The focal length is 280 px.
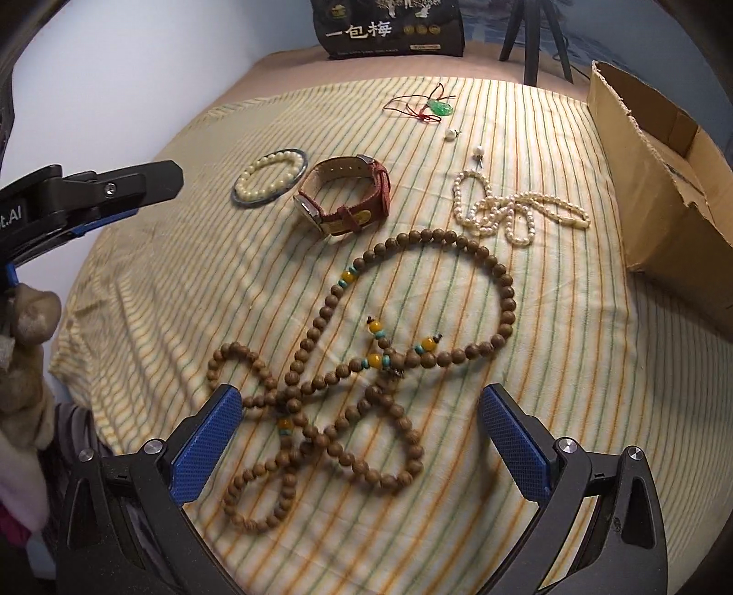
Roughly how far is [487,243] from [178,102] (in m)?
0.562

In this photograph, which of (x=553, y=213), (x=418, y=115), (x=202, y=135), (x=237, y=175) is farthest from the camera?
(x=202, y=135)

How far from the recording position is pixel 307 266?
0.159 m

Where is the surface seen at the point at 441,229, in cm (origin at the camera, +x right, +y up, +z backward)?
(4.4, 4.1, -14.7)

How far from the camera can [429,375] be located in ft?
0.385

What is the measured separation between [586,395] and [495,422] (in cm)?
5.3

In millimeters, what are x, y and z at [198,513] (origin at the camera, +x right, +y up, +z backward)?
(-93, -120, -108)

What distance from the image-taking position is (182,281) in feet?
0.603

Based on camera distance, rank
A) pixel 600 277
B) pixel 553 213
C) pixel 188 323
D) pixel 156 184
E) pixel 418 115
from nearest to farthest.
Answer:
pixel 156 184 < pixel 600 277 < pixel 553 213 < pixel 188 323 < pixel 418 115

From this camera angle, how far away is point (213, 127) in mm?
302

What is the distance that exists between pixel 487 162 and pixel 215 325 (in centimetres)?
20.9

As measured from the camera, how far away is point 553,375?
102 mm

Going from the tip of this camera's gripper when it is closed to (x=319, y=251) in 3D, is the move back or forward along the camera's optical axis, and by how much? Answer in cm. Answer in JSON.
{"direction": "forward", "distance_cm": 3.2}

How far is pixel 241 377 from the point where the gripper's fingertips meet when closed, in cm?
6.6

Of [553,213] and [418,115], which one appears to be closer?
[553,213]

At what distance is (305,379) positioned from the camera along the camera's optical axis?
129mm

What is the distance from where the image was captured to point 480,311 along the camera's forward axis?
4.85 inches

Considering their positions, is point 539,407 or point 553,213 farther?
point 553,213

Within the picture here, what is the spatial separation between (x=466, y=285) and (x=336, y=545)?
0.455 ft

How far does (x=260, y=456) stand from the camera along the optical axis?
0.389ft

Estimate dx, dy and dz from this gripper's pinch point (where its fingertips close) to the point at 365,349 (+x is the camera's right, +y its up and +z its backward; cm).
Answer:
(0.1, 1.5, 0.0)

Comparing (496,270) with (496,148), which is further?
(496,148)

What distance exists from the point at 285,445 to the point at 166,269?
0.579 ft

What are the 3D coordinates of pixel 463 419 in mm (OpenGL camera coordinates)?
(43, -48, -106)

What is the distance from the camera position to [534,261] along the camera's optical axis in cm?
12.7

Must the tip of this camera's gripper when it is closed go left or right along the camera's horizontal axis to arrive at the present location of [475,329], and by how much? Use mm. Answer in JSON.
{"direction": "right", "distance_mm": 51}

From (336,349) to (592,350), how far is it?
0.127 metres
